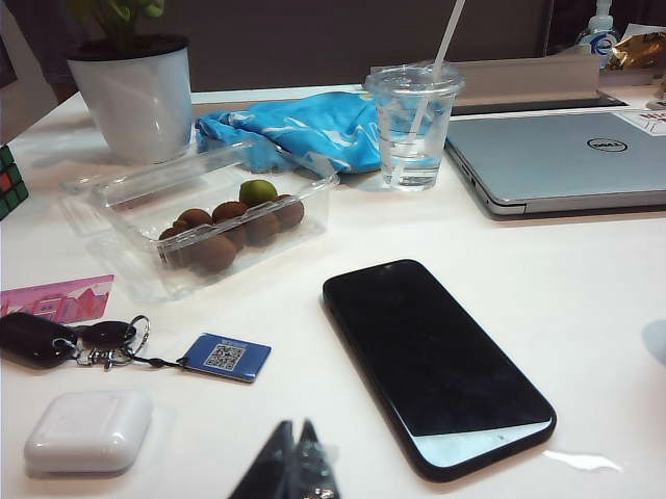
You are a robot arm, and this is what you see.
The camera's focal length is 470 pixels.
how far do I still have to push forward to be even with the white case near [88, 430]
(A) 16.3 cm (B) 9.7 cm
(B) 9.7 cm
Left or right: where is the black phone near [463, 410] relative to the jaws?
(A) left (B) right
(B) right
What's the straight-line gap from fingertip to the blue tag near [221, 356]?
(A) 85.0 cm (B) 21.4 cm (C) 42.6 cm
(B) 21.4 cm
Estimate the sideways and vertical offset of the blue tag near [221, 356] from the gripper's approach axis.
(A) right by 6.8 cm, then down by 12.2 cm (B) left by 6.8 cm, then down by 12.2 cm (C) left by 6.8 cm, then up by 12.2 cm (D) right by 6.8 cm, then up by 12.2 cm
(B) left by 6.8 cm, then down by 12.2 cm
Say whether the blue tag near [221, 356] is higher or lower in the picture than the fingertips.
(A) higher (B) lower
(A) higher
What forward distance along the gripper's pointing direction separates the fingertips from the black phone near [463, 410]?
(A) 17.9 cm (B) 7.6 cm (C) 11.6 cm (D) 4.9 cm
(C) 11.6 cm
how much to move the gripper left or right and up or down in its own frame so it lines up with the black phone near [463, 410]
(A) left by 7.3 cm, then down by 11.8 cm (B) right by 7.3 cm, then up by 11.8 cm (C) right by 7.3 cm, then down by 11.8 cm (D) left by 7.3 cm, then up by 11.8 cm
(C) right by 7.3 cm, then down by 11.8 cm
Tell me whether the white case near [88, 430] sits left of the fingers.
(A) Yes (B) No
(A) Yes
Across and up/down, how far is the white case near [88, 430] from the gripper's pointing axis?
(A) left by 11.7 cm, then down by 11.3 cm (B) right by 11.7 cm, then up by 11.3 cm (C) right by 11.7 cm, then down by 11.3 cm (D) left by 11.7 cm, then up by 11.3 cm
(A) left by 11.7 cm, then down by 11.3 cm
